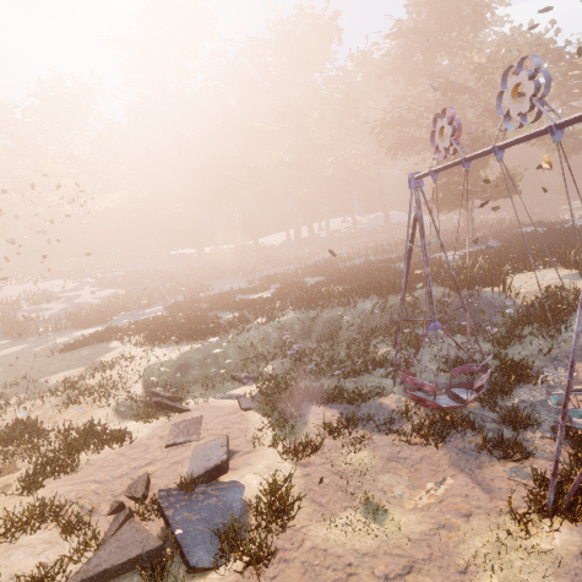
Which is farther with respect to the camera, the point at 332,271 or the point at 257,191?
the point at 257,191

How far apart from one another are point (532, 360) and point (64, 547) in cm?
1349

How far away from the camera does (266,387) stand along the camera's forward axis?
14067 mm

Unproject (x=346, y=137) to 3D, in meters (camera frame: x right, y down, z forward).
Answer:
(7.81, -22.39, 59.89)

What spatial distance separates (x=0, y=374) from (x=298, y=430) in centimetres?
1915

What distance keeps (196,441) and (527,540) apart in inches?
314

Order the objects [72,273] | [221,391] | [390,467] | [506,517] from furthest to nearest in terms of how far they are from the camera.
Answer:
[72,273], [221,391], [390,467], [506,517]

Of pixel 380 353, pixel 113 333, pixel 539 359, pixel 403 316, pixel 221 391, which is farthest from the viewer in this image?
pixel 113 333

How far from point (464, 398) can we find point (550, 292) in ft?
27.3

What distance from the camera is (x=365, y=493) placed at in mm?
7801

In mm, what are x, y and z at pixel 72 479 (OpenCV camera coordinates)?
(-5840, 5049, 9780)

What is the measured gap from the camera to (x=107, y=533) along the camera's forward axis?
24.9ft

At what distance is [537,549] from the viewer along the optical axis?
596 cm

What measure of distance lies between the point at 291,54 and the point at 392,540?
216 ft

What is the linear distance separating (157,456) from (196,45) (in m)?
68.3

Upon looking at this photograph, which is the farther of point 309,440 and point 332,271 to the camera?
point 332,271

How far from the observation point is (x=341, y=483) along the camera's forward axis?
8.38m

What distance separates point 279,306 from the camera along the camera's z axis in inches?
914

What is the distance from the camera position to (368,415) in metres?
10.8

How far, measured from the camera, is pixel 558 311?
1520 centimetres

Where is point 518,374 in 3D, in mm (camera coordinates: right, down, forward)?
(6389, 2397, 11568)

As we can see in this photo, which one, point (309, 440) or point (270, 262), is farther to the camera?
point (270, 262)

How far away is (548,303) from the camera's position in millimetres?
15243
